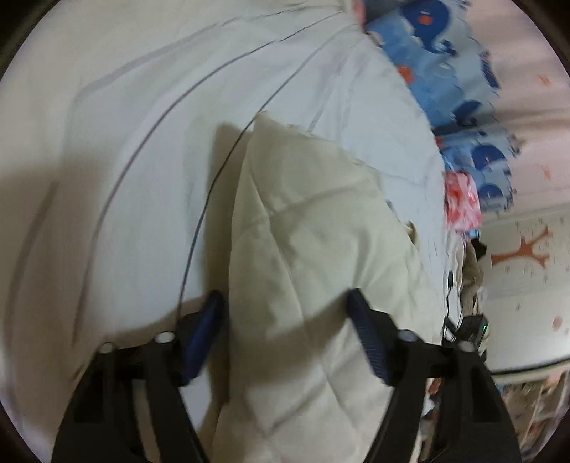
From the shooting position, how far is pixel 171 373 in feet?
0.186

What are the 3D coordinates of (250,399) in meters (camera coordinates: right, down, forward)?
(-0.017, 0.080, 0.089)

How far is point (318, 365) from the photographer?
96 millimetres

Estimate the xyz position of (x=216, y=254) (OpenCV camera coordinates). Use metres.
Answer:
(-0.039, 0.008, 0.121)

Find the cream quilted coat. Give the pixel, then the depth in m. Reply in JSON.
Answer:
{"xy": [314, 271], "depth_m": 0.104}

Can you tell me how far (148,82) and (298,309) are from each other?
0.539 ft

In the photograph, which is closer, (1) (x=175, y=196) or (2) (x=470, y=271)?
(1) (x=175, y=196)

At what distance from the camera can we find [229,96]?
140 millimetres

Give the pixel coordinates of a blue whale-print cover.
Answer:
(452, 71)

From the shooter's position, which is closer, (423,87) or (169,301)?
(169,301)

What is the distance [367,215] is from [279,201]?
53 mm

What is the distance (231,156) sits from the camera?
0.136 m

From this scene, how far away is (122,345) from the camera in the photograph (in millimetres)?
77

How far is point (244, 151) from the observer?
144 mm

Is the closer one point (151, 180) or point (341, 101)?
point (151, 180)

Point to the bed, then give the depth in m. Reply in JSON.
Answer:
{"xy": [118, 150], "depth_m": 0.084}

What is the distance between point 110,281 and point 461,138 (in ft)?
4.048

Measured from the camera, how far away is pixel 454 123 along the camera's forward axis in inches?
30.26

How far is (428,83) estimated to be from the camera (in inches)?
24.74

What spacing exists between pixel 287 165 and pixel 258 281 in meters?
0.061

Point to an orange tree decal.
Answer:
(520, 253)
